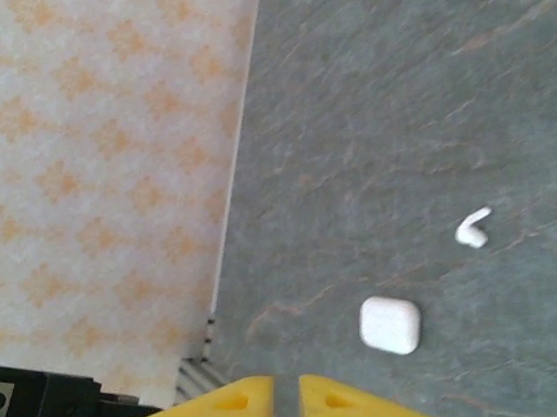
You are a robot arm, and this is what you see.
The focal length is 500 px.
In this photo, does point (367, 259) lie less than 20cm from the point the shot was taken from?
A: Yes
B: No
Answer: B
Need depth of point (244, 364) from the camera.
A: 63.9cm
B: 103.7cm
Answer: A
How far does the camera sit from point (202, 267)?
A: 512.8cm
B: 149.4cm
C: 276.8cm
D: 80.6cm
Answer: D
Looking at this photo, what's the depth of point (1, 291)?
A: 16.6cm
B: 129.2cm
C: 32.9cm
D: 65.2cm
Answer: D
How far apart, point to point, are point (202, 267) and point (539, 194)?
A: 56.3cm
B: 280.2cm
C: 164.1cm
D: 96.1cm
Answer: A
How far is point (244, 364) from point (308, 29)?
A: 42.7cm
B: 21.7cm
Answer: A
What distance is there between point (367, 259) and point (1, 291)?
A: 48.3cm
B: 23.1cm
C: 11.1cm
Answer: A
